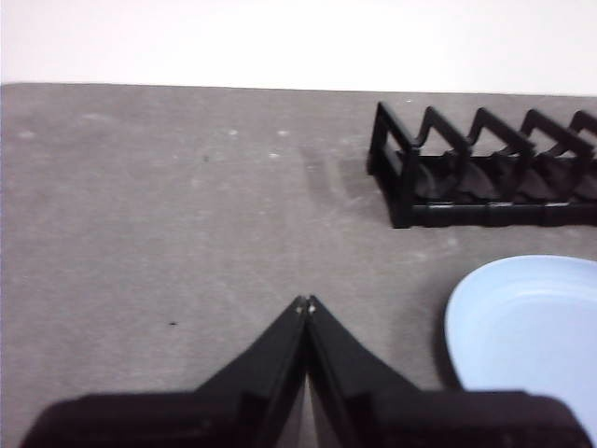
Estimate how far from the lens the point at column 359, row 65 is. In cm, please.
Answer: 71.5
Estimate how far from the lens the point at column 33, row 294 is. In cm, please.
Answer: 28.8
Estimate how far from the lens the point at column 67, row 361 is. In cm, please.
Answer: 24.6
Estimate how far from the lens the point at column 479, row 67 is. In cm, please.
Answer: 74.5
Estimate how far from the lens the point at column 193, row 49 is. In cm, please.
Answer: 66.7
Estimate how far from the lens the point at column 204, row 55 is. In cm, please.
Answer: 67.4
